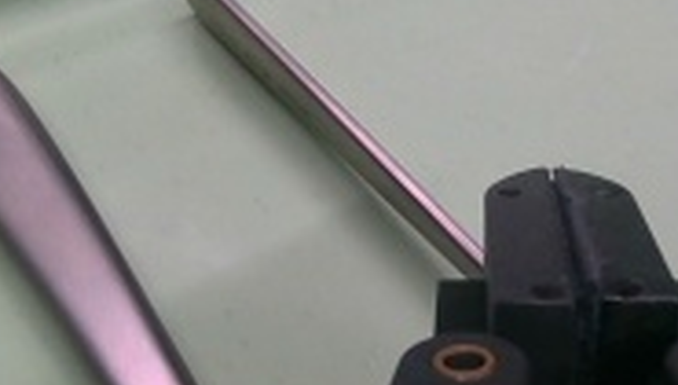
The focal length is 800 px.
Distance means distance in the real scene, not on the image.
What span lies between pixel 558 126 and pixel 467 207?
3.1cm

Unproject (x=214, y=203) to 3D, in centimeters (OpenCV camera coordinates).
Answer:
(-2.1, 0.2, 14.3)

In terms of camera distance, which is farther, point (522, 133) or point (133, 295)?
point (522, 133)

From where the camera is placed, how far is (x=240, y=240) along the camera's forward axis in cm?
13.9

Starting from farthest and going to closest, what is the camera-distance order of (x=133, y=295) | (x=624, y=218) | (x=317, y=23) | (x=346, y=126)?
1. (x=317, y=23)
2. (x=346, y=126)
3. (x=133, y=295)
4. (x=624, y=218)

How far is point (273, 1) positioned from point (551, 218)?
9.6 centimetres

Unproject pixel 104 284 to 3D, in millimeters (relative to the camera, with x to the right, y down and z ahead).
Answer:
(-34, 14, 124)

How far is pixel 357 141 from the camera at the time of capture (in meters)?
0.148

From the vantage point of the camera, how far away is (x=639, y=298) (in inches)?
2.99

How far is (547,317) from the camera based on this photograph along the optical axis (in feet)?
0.251

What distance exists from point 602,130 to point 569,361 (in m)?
0.101

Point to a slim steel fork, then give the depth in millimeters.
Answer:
(328,122), 150 millimeters

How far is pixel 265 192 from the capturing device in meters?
0.145

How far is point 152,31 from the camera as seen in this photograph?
0.531 ft

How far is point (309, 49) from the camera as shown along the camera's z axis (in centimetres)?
16.6

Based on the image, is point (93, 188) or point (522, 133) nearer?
point (93, 188)

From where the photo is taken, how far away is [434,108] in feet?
0.531

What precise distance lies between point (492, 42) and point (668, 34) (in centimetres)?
4.8
